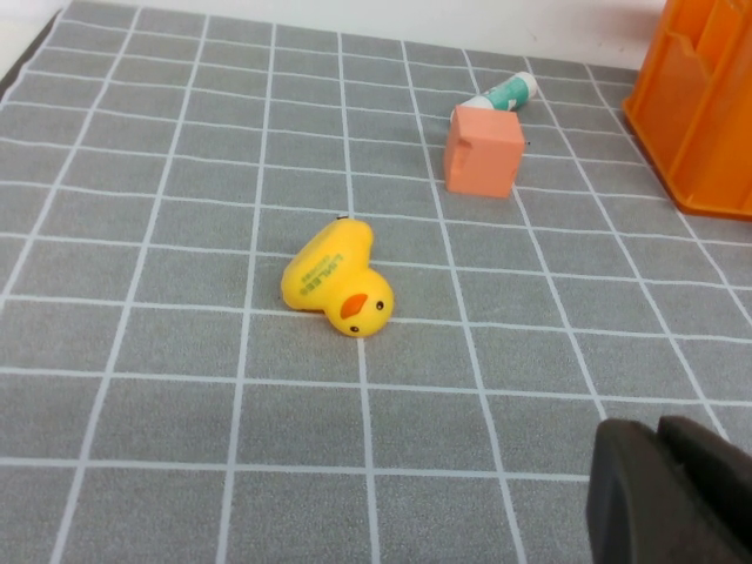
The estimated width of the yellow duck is 5 cm.
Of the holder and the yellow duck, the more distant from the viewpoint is the holder.
